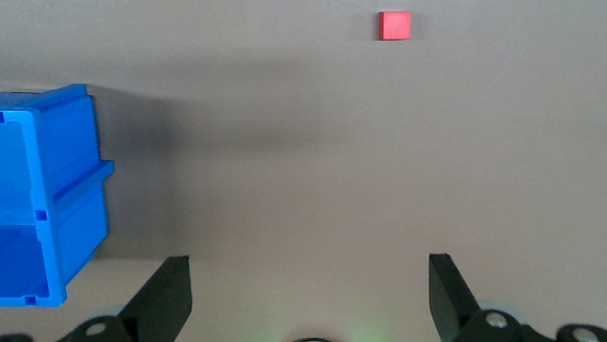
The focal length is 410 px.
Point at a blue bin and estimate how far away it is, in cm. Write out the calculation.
Location: (54, 174)
Edge pixels: (56, 90), (56, 305)
Apparent size = 305 - 90 = 215 px
True size ≈ 26.2 cm
Depth = focal length × true size / apparent size = 410 × 26.2 / 215 = 50.0 cm
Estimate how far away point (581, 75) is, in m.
0.583
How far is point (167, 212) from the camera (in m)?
0.624
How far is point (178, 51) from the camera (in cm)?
56.1
